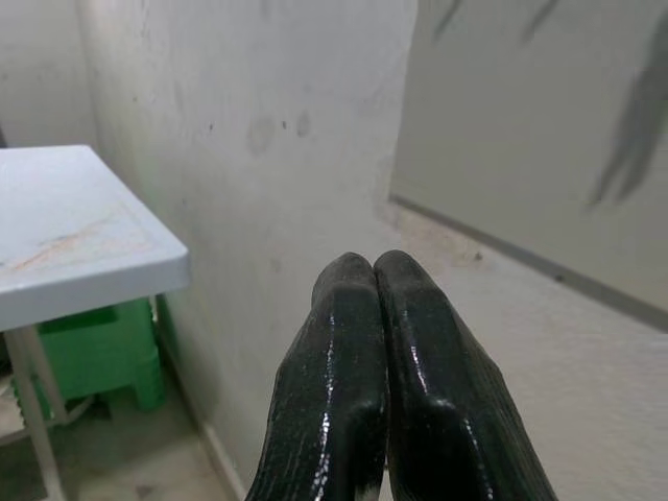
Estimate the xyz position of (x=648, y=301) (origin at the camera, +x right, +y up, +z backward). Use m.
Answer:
(0.157, -0.027, -0.211)

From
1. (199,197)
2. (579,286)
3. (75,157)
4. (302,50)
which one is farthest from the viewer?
(75,157)

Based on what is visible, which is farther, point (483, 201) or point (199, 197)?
point (199, 197)

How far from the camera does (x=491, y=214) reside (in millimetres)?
278

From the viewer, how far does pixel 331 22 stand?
38.4cm

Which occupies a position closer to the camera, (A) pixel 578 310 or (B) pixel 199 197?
(A) pixel 578 310

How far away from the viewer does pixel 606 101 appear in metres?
0.21

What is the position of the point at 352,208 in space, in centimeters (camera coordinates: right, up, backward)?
(1.7, 3.7, -40.9)

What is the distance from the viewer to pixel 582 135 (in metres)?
0.22

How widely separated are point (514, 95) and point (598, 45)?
4.8 cm

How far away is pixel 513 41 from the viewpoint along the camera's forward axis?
0.24 m

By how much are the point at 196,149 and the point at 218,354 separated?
42.4 cm

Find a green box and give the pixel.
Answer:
(95,344)

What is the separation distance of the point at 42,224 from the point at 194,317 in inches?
18.00

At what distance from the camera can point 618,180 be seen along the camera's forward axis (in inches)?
8.29

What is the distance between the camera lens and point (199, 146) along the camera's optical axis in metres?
0.77

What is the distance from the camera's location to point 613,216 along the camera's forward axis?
8.51 inches

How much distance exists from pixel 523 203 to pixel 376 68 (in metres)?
0.17
